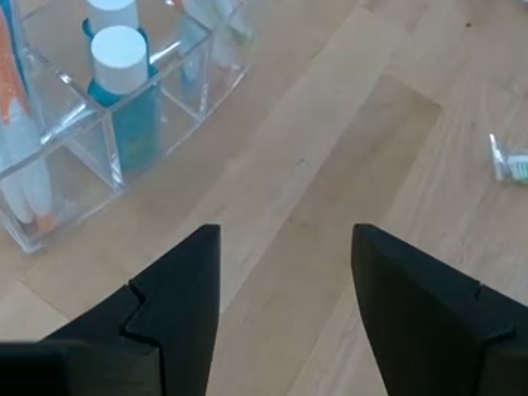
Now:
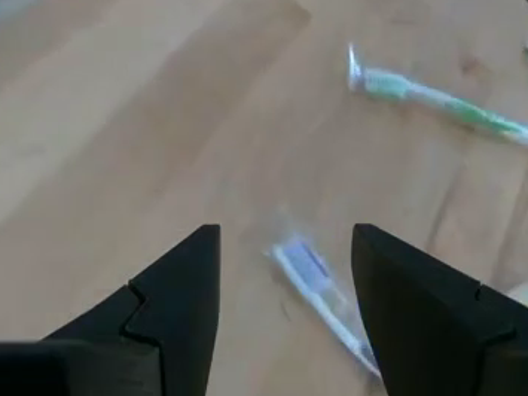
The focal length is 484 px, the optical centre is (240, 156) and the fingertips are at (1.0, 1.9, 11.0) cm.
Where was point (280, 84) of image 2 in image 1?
[426, 183]
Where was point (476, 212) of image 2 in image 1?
out of view
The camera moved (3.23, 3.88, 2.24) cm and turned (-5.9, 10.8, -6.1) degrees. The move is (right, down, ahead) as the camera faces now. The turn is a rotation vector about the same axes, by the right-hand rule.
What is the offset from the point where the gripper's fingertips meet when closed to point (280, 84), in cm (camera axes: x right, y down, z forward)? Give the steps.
Match in image 1: (426, 183)
Lens distortion: small
With the camera's turn undone = (426, 183) rotated by (5.9, -10.8, 6.1) degrees = (326, 147)
Disparity in y = 147 - 84 = 63 px
Pixels from centre = 147 - 156 = -9 px
Depth = (focal length · move down - pixels from centre · move ahead) / disparity = (484 · 3.88 - (-9) · 2.24) / 63 = (1877.92 - (-20.16)) / 63 = 1898.08 / 63 = 30.1 cm
Right of the camera = (x - centre x) · depth / focal length = (280 - 240) · 30.1 / 484 = 2.5 cm
Down from the camera = (y - centre y) · depth / focal length = (84 - 156) · 30.1 / 484 = -4.5 cm
From the fingertips = (right, down, depth) - fingertips = (2.5, -4.5, 30.1) - (1.0, 1.9, 11.0) = (1.5, -6.4, 19.1) cm
Between the fingers? no
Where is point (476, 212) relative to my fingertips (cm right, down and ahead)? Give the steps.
Match in image 1: out of view, so can't triangulate
Depth ≈ 30.9 cm
Right of the camera = (x - centre x) · depth / focal length = (476 - 240) · 30.9 / 484 = 15.1 cm
Down from the camera = (y - centre y) · depth / focal length = (212 - 156) · 30.9 / 484 = 3.6 cm
From the fingertips = (right, down, depth) - fingertips = (15.1, 3.6, 30.9) - (1.0, 1.9, 11.0) = (14.1, 1.7, 19.9) cm
Between the fingers? no
